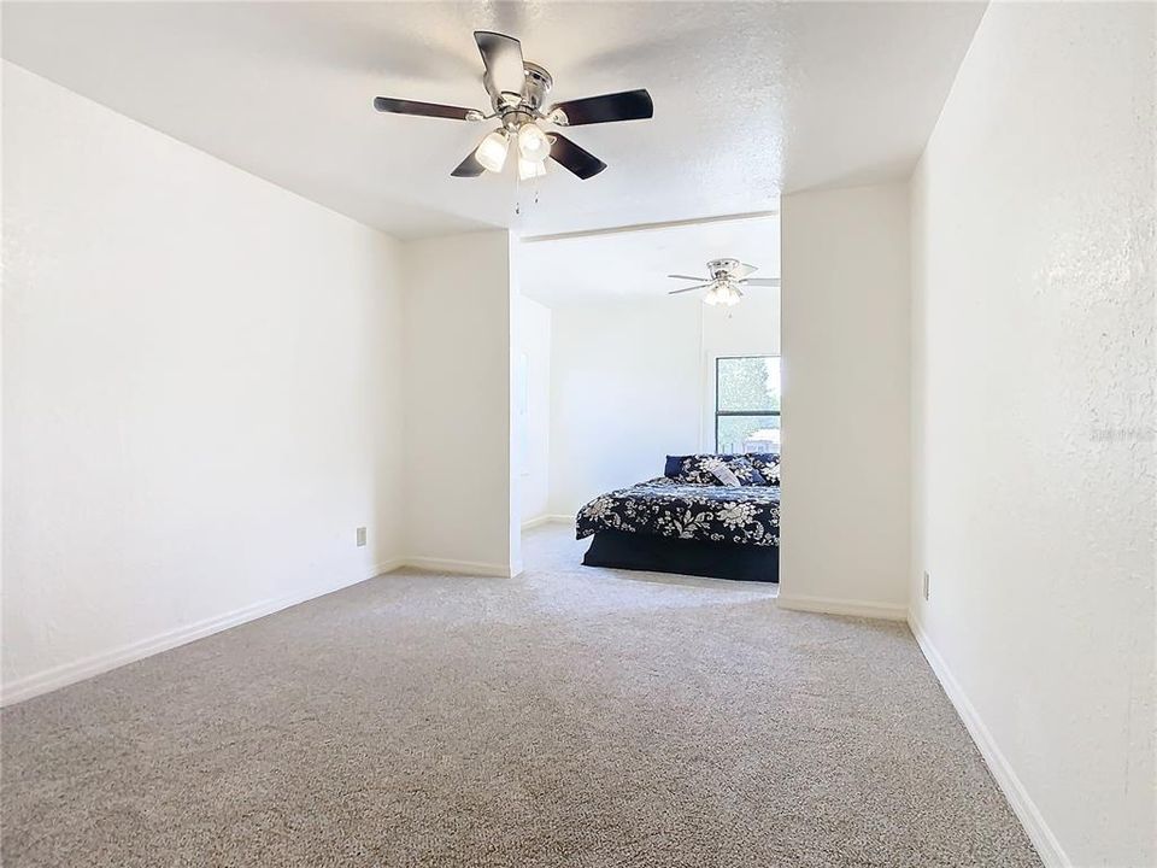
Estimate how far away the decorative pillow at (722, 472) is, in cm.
573.4
